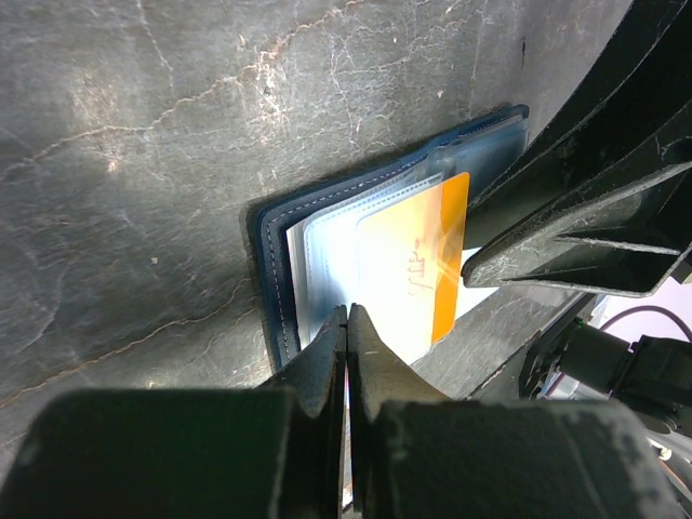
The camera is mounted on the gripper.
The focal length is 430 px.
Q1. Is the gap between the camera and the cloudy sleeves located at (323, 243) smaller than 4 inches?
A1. Nope.

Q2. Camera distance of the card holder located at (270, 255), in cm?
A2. 12.3

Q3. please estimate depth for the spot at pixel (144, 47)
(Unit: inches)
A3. 3.3

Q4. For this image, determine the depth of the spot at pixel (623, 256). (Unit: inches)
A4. 6.9

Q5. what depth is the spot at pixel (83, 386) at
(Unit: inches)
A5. 3.9

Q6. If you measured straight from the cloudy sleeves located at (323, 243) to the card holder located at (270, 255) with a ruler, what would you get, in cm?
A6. 1.8

